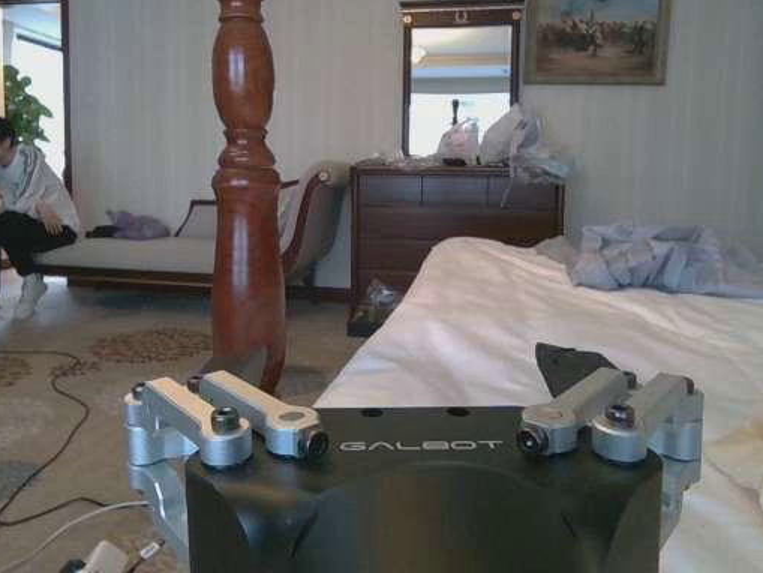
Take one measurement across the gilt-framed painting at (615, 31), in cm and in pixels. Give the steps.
Real size ≈ 78.7 cm
Opposite edges: (530, 30), (668, 32)
Size in pixels = √((668 - 530)² + (32 - 30)²) = 138 px
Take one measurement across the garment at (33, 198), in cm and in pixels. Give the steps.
Real size ≈ 29.0 cm
Opposite edges: (16, 211), (60, 180)
Size in pixels = √((60 - 16)² + (211 - 180)²) = 54 px
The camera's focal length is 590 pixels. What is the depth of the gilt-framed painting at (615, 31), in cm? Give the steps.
Depth = focal length · real size / size in pixels = 590 · 78.7 / 138 = 336.5 cm
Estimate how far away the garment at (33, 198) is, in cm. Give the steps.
Depth = focal length · real size / size in pixels = 590 · 29.0 / 54 = 316.9 cm
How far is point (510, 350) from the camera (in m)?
0.720
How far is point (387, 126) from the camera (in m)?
3.762
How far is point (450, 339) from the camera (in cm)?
74.5
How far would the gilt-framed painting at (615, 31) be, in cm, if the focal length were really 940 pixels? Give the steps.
Depth = focal length · real size / size in pixels = 940 · 78.7 / 138 = 536.1 cm
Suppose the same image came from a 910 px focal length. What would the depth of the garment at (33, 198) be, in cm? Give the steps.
Depth = focal length · real size / size in pixels = 910 · 29.0 / 54 = 488.7 cm
